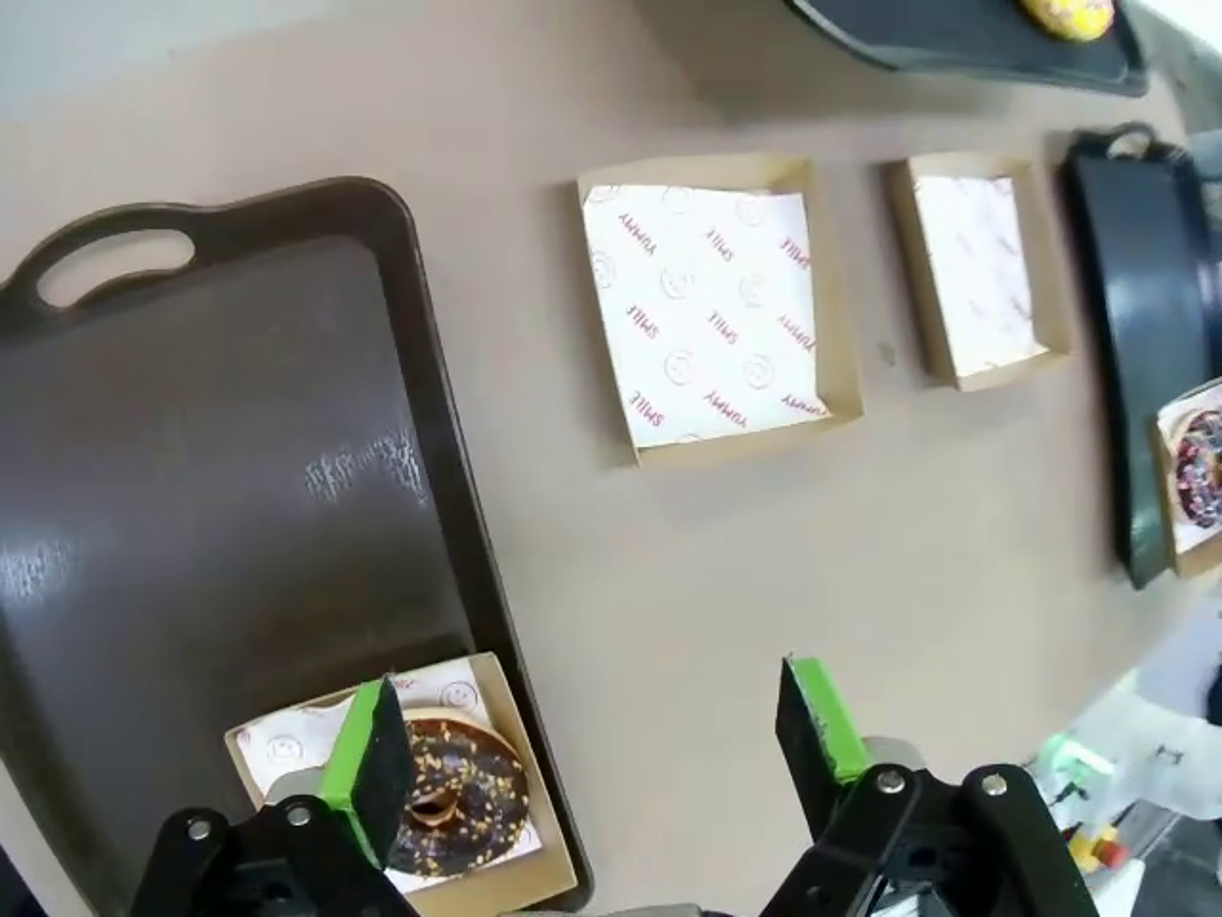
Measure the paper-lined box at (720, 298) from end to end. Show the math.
Actual span ≈ 15.1 cm
Edge pixels: (694, 157), (749, 448)
Apparent span = √((749 - 694)² + (448 - 157)²) = 296 px
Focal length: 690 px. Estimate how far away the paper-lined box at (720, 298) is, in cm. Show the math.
Distance from the camera = focal length · actual span / apparent span = 690 · 15.1 / 296 = 35.2 cm
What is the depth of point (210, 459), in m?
0.279
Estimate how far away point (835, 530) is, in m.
0.387
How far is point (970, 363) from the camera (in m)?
0.398
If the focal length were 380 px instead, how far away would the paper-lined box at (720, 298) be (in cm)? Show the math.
Distance from the camera = focal length · actual span / apparent span = 380 · 15.1 / 296 = 19.4 cm
